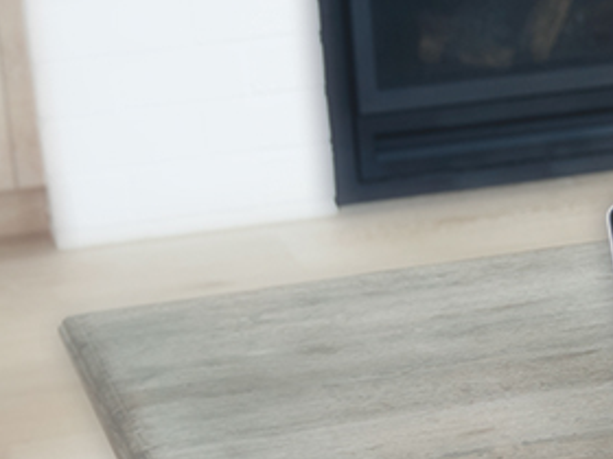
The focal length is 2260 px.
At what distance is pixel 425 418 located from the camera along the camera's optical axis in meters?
1.41

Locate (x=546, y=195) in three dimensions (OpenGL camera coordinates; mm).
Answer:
(392, 56, -3693)

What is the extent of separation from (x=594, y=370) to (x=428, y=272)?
0.78 ft

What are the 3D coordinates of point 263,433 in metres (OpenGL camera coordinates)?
(-0.03, -0.13, -1.39)

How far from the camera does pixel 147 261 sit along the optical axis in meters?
3.49

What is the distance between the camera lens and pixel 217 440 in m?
1.39

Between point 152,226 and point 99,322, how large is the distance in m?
1.97

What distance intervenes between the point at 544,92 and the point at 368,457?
7.96ft

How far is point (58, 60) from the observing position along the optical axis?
347 centimetres

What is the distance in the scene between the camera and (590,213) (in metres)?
3.56

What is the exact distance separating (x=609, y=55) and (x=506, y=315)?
2.22 m

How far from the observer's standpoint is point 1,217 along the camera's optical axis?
3.61 meters

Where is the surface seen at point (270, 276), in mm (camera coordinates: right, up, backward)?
(-54, -70, -3404)

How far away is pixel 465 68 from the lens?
368 centimetres

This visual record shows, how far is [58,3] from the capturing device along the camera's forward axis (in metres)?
3.43

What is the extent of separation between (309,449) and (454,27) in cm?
235

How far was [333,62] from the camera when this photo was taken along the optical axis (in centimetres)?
362

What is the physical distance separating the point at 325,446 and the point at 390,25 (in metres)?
2.31
